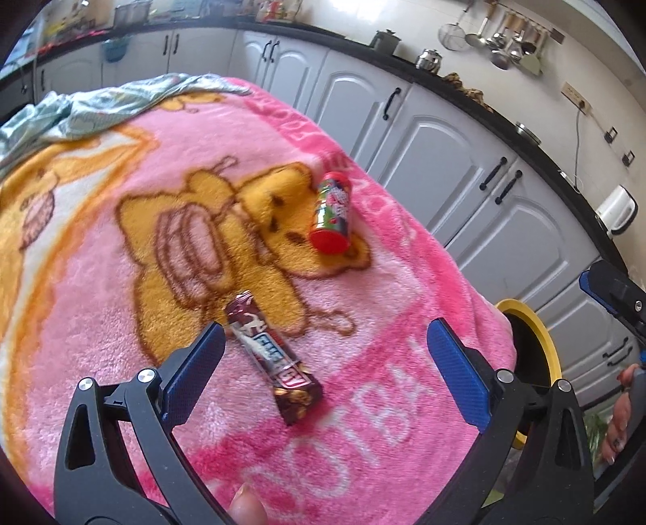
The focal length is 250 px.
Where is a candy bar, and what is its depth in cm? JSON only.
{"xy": [275, 360], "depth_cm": 13.2}
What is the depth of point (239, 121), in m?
0.32
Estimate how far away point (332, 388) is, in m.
0.14
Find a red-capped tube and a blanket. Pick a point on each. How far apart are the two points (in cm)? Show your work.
Red-capped tube: pixel (332, 214), depth: about 20.1 cm
Blanket: pixel (121, 263), depth: about 13.7 cm
Difference across the image: about 15.9 cm
Depth difference = 20.1 - 13.7 = 6.4 cm
Distance = sqrt(difference across the image^2 + depth difference^2) = sqrt(15.9^2 + 6.4^2) = 17.1 cm
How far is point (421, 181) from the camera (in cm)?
74.7
